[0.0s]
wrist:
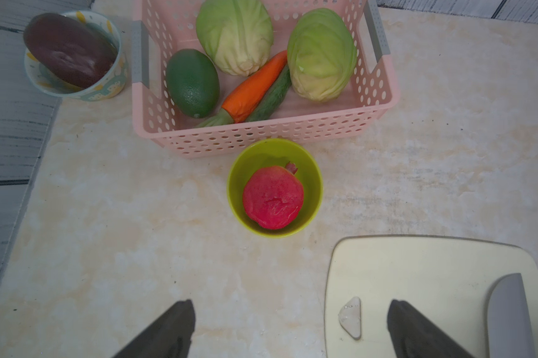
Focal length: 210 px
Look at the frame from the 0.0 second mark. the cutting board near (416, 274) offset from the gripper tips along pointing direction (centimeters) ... 12.9
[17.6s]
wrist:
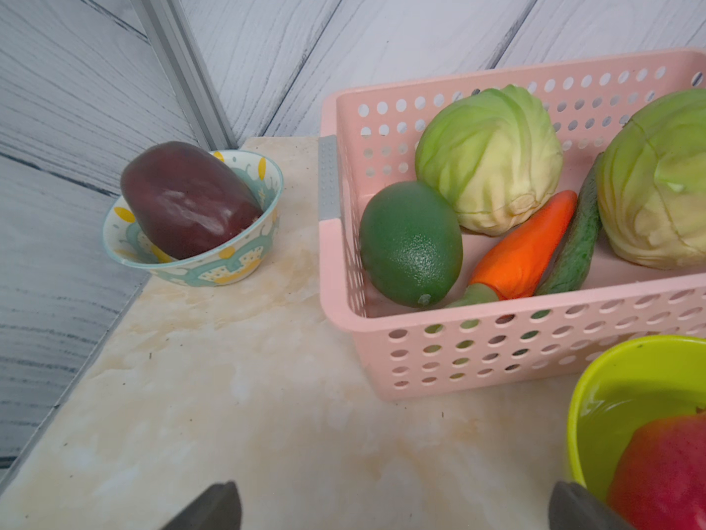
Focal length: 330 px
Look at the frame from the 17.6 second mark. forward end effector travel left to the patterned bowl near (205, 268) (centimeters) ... 12.5
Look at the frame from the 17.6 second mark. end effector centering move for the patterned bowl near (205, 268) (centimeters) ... 10.6 left, 1.2 up
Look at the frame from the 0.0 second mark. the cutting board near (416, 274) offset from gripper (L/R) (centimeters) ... 17.0 right
